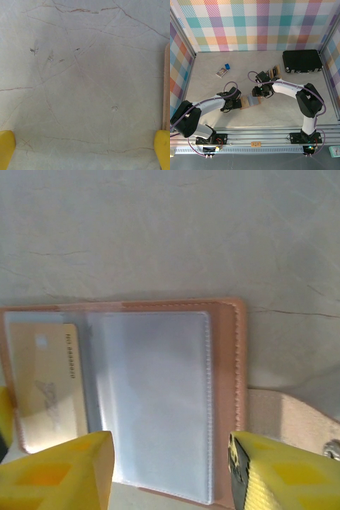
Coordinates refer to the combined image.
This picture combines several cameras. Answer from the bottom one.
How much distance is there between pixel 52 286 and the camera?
0.524 ft

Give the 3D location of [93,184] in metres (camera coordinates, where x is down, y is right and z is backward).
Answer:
(-0.077, -0.038, -0.137)

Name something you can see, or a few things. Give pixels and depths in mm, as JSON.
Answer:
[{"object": "card holder", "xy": [155, 397], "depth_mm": 145}]

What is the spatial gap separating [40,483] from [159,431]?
0.083 m

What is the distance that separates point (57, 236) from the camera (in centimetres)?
15.1

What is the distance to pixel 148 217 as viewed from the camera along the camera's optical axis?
129 millimetres

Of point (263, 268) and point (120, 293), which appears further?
point (120, 293)

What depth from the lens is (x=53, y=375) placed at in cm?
16.2

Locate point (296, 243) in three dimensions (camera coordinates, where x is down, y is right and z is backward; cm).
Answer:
(-3.7, 4.9, -10.7)

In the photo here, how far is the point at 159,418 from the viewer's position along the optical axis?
0.147 metres

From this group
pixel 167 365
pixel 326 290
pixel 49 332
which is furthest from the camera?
pixel 49 332

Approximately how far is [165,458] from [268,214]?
0.127 metres

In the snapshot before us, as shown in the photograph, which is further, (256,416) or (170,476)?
(170,476)

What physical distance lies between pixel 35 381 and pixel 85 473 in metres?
0.121

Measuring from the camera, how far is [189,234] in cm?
12.3

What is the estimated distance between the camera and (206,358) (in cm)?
13.0

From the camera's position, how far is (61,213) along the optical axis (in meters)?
0.147

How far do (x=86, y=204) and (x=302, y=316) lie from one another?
11.6cm
